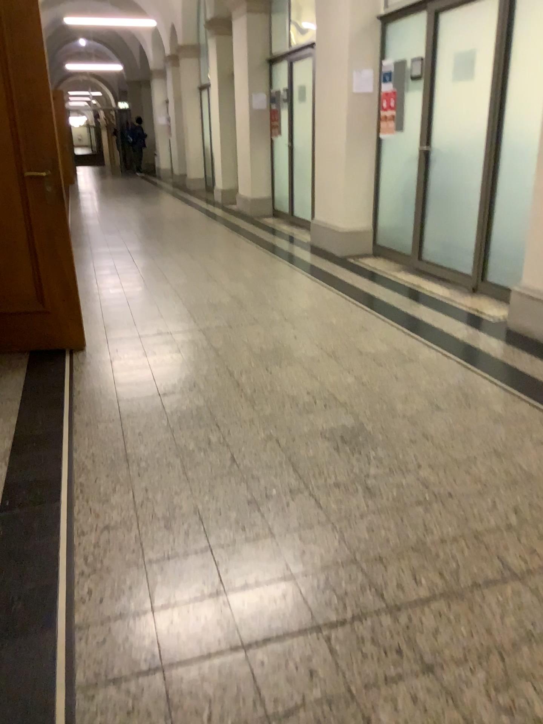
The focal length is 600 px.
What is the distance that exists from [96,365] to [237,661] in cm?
224

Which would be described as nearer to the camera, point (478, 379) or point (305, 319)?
point (478, 379)

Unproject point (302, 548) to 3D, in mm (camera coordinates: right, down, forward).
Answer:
(100, 602, 1854)

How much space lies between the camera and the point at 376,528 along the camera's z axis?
6.38 feet

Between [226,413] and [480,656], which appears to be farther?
[226,413]

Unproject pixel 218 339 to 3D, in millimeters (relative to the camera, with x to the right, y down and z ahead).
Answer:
(-331, -92, 3777)

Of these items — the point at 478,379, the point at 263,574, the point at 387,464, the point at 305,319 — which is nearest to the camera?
the point at 263,574

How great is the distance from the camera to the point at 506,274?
14.9 feet

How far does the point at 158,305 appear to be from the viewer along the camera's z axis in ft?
14.8

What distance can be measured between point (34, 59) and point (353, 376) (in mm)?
2340

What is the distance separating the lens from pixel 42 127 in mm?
3172

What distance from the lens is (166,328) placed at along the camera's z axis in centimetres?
400

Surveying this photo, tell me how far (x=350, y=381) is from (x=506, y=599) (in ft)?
5.19

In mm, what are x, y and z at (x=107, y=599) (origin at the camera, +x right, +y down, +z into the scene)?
(-450, 679, 1657)

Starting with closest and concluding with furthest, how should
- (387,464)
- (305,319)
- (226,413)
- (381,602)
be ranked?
(381,602) → (387,464) → (226,413) → (305,319)

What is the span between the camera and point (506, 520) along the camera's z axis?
6.49 feet

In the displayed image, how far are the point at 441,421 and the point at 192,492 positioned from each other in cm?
118

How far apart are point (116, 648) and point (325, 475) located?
100 cm

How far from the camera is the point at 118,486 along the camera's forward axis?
220 centimetres

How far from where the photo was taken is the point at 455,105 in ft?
16.0

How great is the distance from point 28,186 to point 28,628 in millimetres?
2454

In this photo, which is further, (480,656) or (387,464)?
(387,464)

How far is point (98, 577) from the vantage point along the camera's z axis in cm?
174
